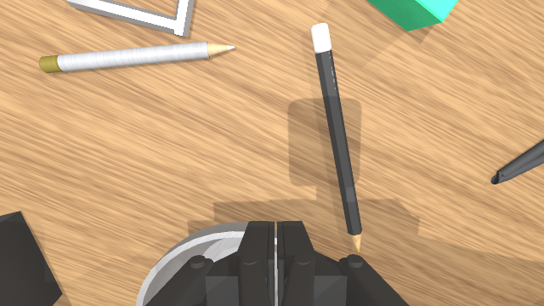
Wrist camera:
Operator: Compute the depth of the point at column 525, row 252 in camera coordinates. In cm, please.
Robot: Approx. 19.6 centimeters
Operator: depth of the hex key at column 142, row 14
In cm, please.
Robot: Approx. 14.2 centimeters
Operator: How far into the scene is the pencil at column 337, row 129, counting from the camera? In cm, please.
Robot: Approx. 16.0 centimeters
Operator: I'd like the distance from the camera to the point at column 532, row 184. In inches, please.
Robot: Approx. 7.2 inches
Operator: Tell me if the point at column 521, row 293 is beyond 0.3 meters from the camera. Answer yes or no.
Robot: No
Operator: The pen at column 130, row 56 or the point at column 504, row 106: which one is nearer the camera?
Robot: The pen at column 130, row 56
